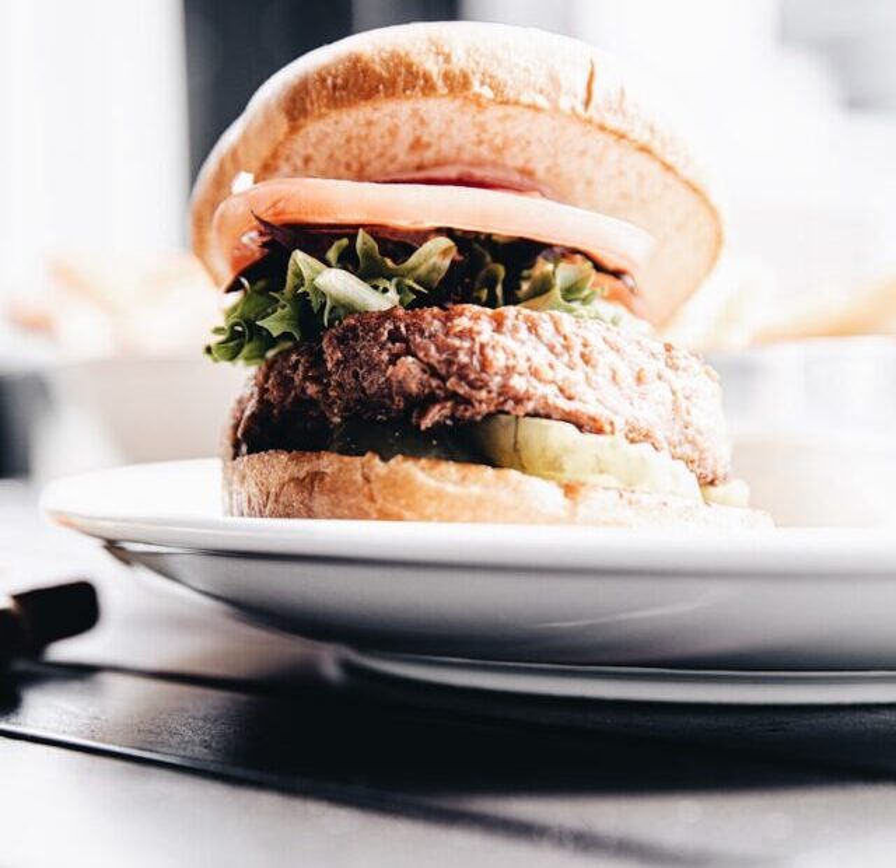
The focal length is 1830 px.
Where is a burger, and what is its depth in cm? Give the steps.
Position in the image: (461, 291)
Endpoints: (251, 102), (738, 527)
Size in the image = √((738 - 251)² + (527 - 102)²) = 646 px
Real size ≈ 13.1 cm
Depth = focal length × real size / size in the image = 1830 × 13.1 / 646 = 37.1 cm
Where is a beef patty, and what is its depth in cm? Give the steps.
Position in the image: (486, 381)
Endpoints: (255, 377), (717, 389)
Size in the image = √((717 - 255)² + (389 - 377)²) = 462 px
Real size ≈ 9.1 cm
Depth = focal length × real size / size in the image = 1830 × 9.1 / 462 = 36.0 cm
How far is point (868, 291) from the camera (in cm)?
56.7
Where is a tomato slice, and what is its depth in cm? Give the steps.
Position in the image: (422, 216)
Endpoints: (216, 212), (653, 241)
Size in the image = √((653 - 216)² + (241 - 212)²) = 438 px
Real size ≈ 8.9 cm
Depth = focal length × real size / size in the image = 1830 × 8.9 / 438 = 37.2 cm
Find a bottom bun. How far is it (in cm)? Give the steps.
Position in the image: (447, 493)
Endpoints: (224, 480), (770, 522)
Size in the image = √((770 - 224)² + (522 - 480)²) = 548 px
Real size ≈ 10.6 cm
Depth = focal length × real size / size in the image = 1830 × 10.6 / 548 = 35.4 cm
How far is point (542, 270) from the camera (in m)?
0.388
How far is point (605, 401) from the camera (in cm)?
36.0
